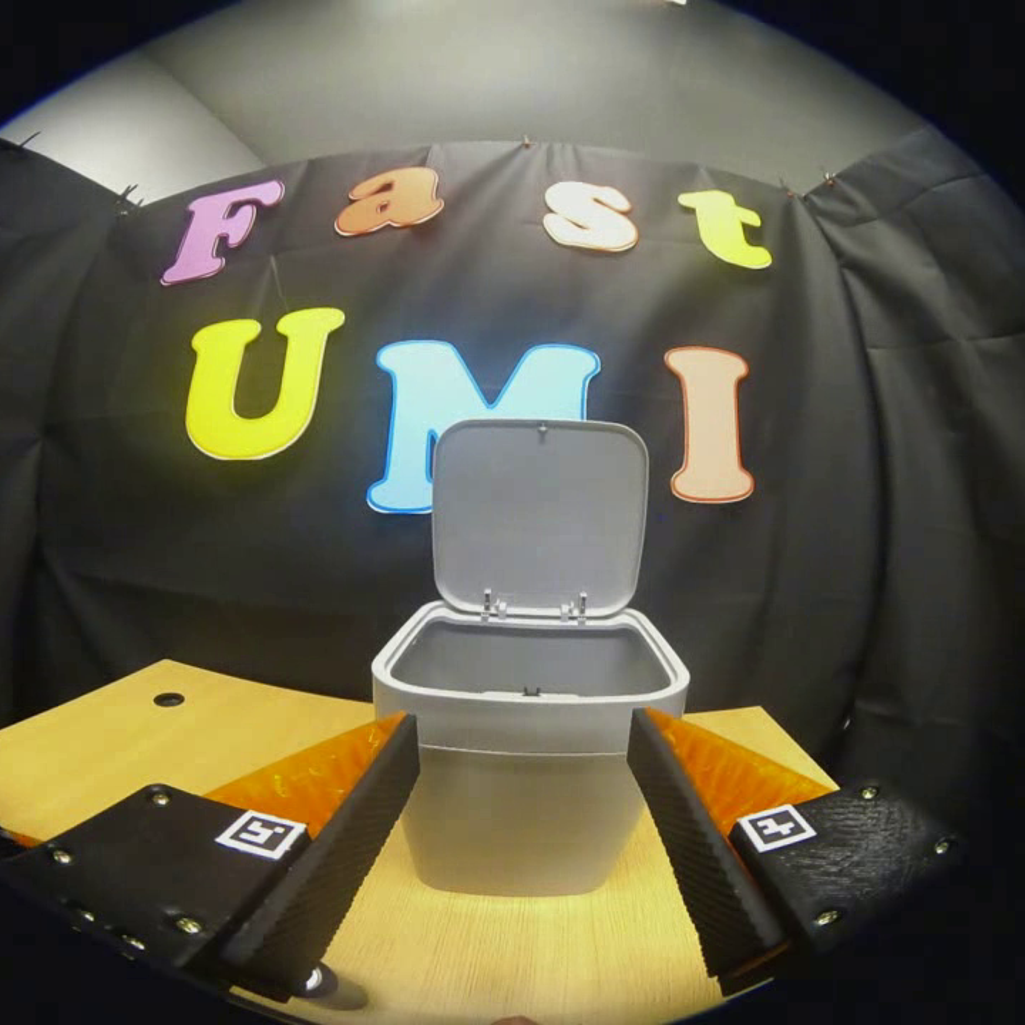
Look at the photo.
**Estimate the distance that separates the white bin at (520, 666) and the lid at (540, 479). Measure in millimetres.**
215 millimetres

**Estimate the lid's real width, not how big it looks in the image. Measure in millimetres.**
I'd say 207 millimetres.

